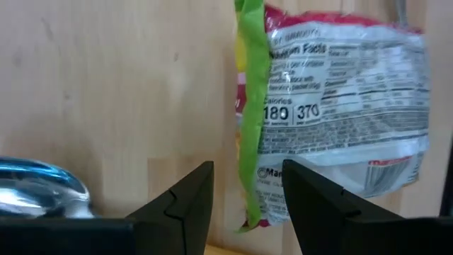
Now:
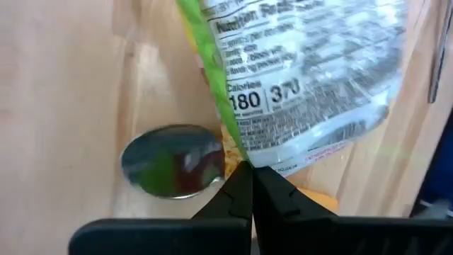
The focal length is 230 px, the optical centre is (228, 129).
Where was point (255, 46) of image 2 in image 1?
moved
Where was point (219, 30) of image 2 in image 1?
moved
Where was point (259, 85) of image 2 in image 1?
moved
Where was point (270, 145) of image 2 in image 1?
moved
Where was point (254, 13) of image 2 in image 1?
moved
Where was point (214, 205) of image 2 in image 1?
on the gripper
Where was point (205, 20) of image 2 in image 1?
moved
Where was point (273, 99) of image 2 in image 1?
moved
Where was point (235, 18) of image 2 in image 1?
moved
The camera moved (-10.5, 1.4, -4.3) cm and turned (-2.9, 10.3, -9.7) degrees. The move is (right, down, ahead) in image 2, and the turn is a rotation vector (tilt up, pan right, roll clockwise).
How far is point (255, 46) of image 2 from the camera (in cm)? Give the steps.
In image 1: it moved, so can't triangulate
Estimated depth: about 8.3 cm
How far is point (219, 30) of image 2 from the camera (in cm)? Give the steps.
In image 1: it moved, so can't triangulate
Estimated depth: about 8.1 cm
